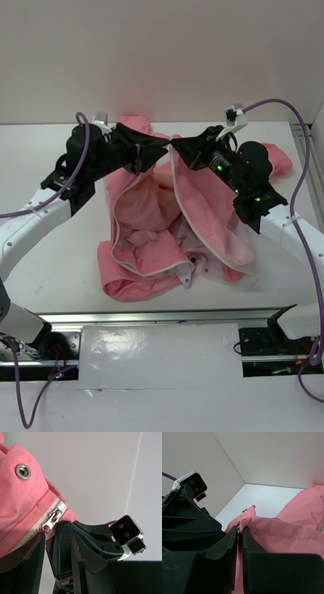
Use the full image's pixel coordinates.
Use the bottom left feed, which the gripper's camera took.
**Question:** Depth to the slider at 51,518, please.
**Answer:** 14 cm

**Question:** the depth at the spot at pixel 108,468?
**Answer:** 69 cm

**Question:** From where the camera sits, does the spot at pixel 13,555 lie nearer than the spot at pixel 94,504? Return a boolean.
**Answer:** true

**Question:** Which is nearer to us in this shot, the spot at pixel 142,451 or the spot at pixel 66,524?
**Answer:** the spot at pixel 66,524

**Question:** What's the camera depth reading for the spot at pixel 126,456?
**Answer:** 68 cm

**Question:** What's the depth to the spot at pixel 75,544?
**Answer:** 11 cm

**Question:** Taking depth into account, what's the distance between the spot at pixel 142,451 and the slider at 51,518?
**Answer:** 64 cm

